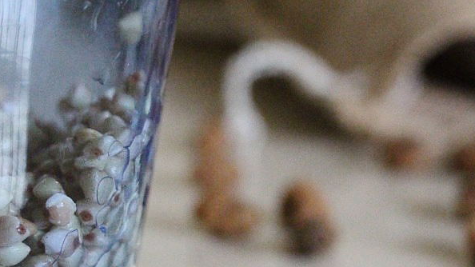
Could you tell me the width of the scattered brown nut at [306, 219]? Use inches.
0.3 inches
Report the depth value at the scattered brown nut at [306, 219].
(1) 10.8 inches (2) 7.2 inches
1
